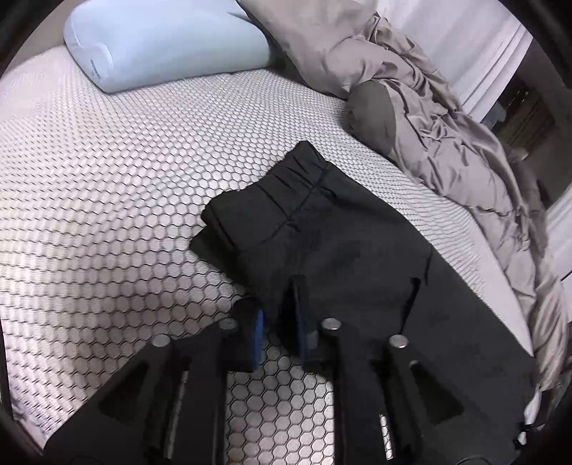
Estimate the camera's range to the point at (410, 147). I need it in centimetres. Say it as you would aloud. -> Thirty centimetres
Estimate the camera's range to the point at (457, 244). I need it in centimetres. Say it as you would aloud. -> Twenty-seven centimetres
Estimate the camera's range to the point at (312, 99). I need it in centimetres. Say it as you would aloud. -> Thirty-five centimetres
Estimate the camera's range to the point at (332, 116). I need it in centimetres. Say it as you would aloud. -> Thirty-three centimetres
